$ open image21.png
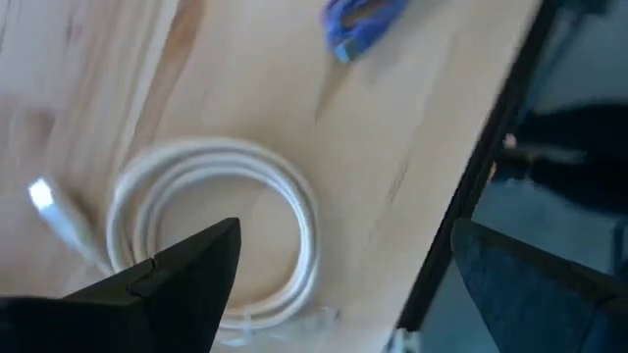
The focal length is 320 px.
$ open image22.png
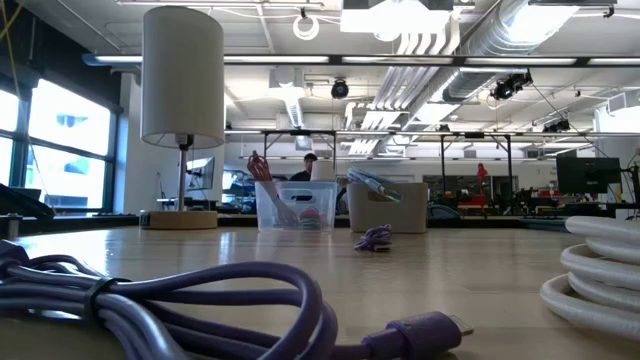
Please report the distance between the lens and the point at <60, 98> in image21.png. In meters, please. ~0.189 m
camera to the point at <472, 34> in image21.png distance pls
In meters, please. ~0.230 m
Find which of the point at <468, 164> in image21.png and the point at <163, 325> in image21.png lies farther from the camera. the point at <468, 164> in image21.png
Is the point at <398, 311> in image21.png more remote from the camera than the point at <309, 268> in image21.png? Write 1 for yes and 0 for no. 1
